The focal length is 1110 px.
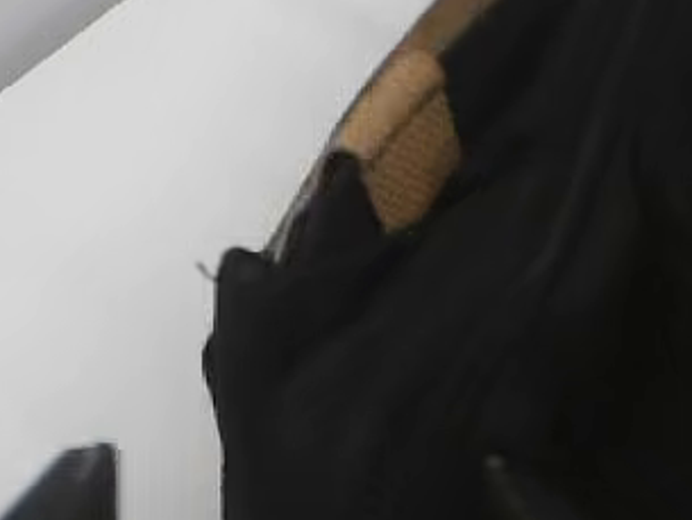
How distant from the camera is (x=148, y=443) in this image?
321mm

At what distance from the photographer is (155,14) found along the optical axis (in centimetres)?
43.1

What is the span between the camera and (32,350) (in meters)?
0.34

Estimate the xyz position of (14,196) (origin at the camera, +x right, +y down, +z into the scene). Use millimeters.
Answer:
(-114, -22, 378)

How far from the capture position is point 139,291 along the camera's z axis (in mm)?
353

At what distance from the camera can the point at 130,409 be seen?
0.33m

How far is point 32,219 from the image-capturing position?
1.219ft

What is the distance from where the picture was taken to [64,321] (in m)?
0.35

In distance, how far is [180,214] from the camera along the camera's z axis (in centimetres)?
37.1

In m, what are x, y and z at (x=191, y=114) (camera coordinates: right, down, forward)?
(-0.056, -0.053, 0.398)

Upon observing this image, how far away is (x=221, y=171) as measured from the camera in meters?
0.38

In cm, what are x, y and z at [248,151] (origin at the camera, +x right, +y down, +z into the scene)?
(-3.4, -3.8, 38.6)
